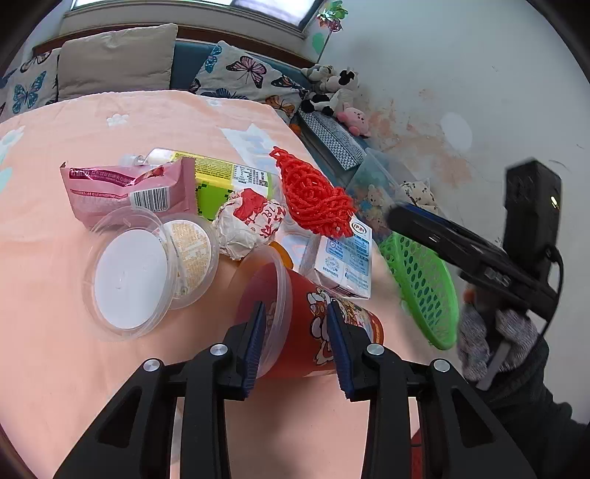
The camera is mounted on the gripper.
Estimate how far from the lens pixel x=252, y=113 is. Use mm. 409 millimeters
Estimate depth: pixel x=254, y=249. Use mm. 152 millimeters
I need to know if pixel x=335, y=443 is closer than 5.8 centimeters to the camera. nope
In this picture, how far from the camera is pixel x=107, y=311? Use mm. 120 millimeters
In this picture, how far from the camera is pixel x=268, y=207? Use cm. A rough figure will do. 17 centimeters
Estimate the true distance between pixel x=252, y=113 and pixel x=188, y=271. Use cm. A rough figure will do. 41 centimeters
